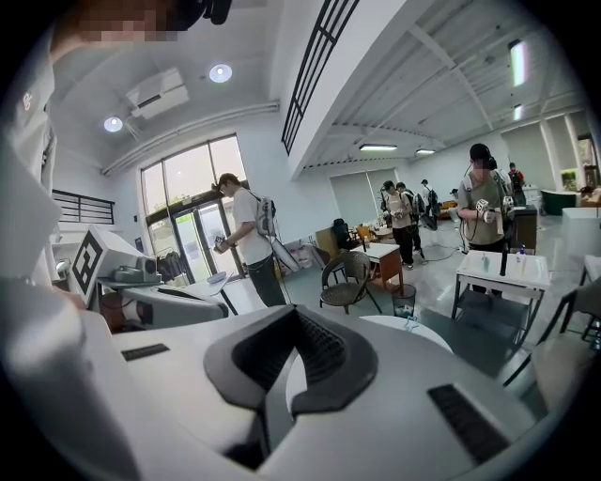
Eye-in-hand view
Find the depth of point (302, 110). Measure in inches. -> 89.8in
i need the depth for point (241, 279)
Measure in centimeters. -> 395.1cm
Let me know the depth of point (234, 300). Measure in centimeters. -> 280.9cm
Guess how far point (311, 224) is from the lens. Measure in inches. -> 163.2in
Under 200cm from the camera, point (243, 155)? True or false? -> false
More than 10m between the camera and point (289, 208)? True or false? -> false
